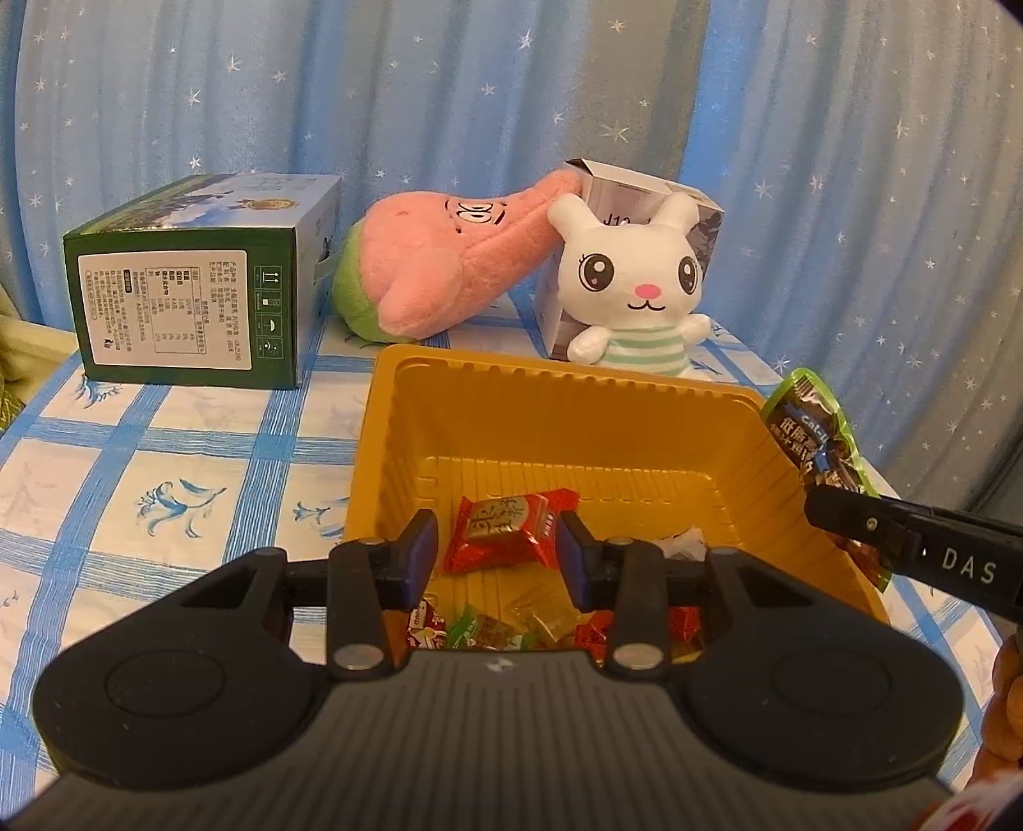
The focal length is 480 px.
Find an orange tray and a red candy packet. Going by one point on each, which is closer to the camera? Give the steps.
Orange tray: at (658, 457), depth ≈ 32.7 cm
Red candy packet: at (506, 529), depth ≈ 23.0 cm
Comparison: 23.0 < 32.7
Closer: red candy packet
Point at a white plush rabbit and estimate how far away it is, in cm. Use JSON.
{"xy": [626, 281], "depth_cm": 34.0}
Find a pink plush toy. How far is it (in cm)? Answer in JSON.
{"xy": [424, 261], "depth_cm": 36.6}
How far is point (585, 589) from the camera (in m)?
0.093
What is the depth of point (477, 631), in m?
0.200
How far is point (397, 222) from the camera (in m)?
0.385
